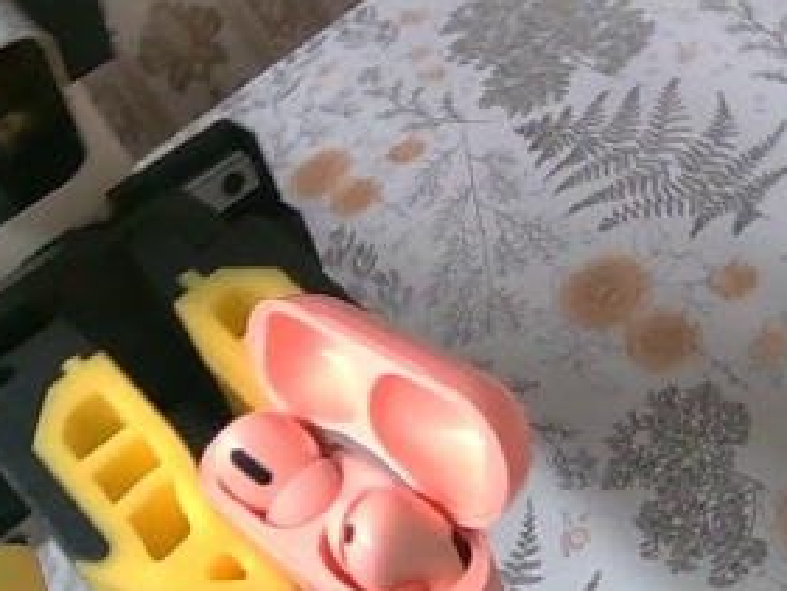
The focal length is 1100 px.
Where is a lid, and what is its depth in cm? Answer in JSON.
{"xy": [334, 365], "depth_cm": 17.8}
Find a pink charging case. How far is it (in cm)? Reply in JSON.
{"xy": [446, 429], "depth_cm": 16.3}
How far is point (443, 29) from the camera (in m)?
0.695
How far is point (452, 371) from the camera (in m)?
0.162
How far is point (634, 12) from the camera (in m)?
0.623
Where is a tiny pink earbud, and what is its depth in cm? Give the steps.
Pixel: (390, 539)
Opposite edges: (352, 504), (437, 590)
Apparent size = √((437 - 352)² + (590 - 504)²) = 121 px
Actual size ≈ 1.8 cm
Distance = focal length · actual size / apparent size = 1100 · 1.8 / 121 = 16.4 cm
